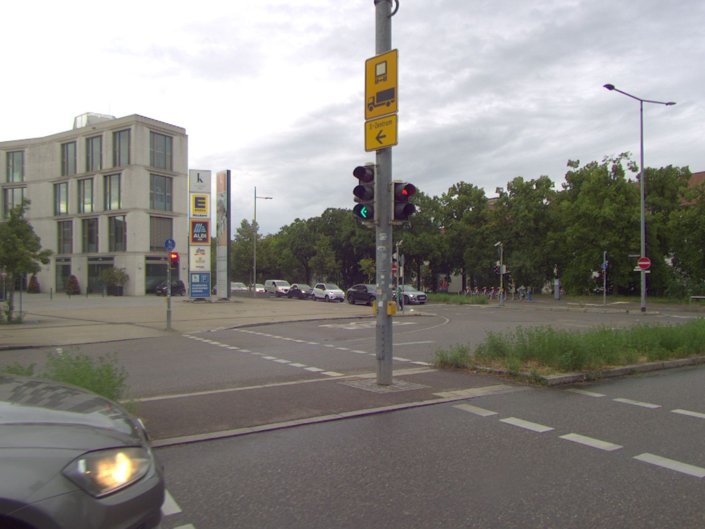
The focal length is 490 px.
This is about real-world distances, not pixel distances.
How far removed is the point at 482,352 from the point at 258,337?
7.10 meters

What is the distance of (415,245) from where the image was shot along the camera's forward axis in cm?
5691

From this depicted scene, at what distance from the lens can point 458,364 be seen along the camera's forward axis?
354 inches

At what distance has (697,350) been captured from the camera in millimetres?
10905

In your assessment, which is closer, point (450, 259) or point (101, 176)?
point (101, 176)

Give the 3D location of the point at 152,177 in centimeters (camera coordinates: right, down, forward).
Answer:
(-1961, -818, 4669)

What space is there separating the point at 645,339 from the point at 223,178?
31266 millimetres

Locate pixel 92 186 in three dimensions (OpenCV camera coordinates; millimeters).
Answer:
(-25867, -7528, 46954)

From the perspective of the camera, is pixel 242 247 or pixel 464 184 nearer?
pixel 242 247

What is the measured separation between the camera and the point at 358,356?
10.4 m

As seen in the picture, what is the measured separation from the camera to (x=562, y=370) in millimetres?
8213

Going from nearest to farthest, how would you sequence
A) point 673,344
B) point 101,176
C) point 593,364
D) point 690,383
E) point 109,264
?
point 690,383, point 593,364, point 673,344, point 109,264, point 101,176

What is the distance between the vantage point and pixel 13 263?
17.8 metres

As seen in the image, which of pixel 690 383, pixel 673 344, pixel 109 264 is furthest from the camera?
pixel 109 264

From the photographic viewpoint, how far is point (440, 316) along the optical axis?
2264 centimetres

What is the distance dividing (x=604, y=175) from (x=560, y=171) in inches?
383

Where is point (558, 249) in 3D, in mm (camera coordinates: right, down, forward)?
(23249, -1635, 58326)

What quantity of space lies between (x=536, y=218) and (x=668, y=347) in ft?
163

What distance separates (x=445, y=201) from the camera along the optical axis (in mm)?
71861

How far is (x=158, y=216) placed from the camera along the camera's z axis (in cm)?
4721

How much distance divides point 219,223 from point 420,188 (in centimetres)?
3284

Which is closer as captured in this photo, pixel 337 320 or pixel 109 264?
pixel 337 320

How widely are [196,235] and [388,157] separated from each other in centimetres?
3143
